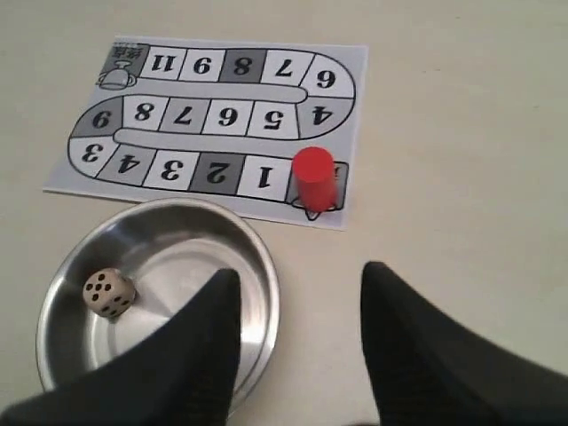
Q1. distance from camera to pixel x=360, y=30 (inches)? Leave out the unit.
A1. 19.1

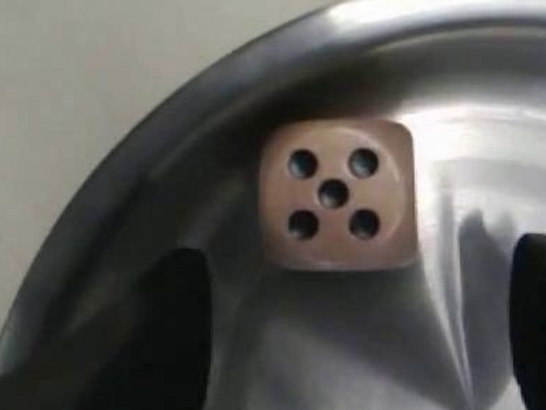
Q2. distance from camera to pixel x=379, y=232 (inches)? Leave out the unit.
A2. 5.1

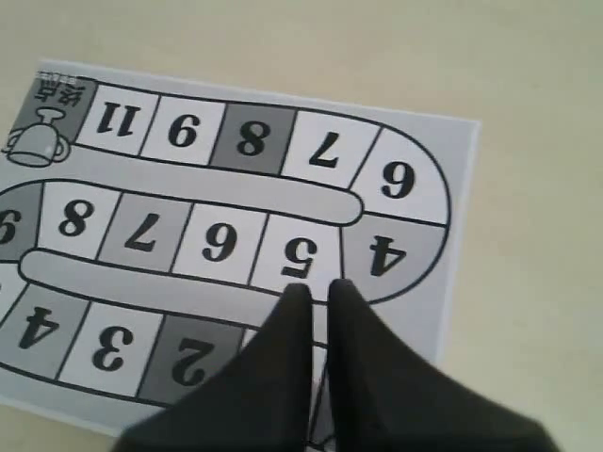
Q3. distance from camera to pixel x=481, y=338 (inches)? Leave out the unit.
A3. 9.4

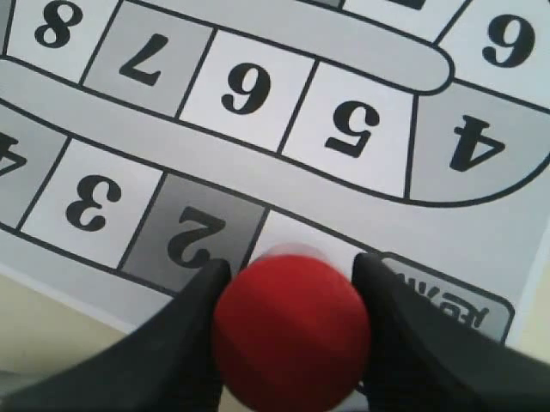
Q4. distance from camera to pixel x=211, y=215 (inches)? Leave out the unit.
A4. 6.9

